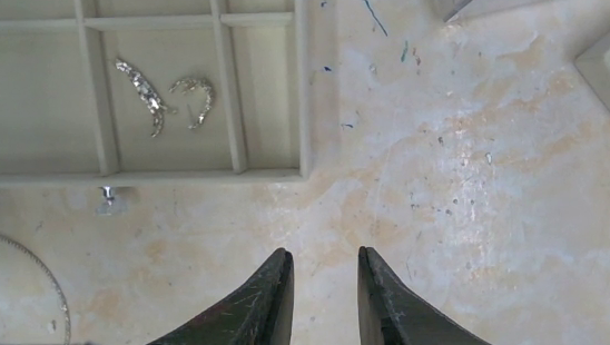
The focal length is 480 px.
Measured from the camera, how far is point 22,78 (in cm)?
28.9

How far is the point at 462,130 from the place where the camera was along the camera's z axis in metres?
0.274

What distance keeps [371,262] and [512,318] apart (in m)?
0.204

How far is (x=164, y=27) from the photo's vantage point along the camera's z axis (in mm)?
273

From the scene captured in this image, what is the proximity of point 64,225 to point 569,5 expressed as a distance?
0.322 metres

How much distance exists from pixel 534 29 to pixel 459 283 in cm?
15.4

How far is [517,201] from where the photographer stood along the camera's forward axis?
277 mm

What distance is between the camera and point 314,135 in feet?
0.923

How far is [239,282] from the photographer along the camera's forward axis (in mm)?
296

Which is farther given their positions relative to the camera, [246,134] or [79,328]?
[79,328]

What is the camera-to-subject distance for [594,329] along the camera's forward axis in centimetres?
28.3

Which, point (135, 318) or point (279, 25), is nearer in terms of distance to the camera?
point (279, 25)

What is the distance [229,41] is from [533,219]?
0.204 metres

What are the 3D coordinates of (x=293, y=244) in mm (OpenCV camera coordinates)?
(-7, 43, 291)

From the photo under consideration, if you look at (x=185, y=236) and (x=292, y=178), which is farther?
(x=185, y=236)

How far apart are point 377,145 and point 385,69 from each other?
43 millimetres

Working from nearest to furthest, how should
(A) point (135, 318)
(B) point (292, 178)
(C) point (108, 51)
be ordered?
(B) point (292, 178), (C) point (108, 51), (A) point (135, 318)

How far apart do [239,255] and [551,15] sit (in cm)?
22.7

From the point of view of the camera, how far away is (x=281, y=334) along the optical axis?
0.363 feet

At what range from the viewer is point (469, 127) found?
0.897 feet

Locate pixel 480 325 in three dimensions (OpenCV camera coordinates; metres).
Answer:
(0.109, 0.095, 0.288)

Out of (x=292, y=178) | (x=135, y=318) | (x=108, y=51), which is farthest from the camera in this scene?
(x=135, y=318)

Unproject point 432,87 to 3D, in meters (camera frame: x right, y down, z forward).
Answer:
(0.073, -0.048, 0.272)
